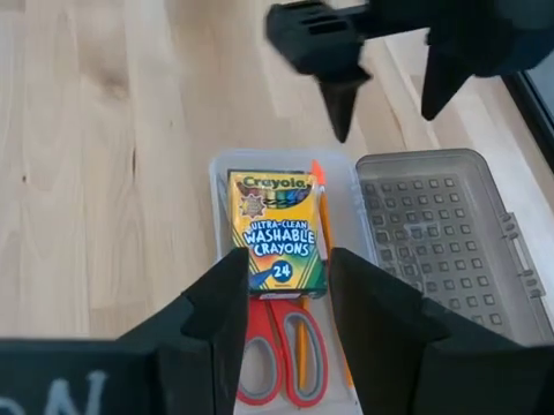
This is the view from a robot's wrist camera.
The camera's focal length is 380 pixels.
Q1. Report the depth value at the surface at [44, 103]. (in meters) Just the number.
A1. 0.328

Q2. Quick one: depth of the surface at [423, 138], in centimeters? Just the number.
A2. 43.8

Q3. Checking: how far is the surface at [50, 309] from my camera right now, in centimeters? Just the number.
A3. 26.5

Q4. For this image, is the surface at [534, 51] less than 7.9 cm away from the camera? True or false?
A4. false

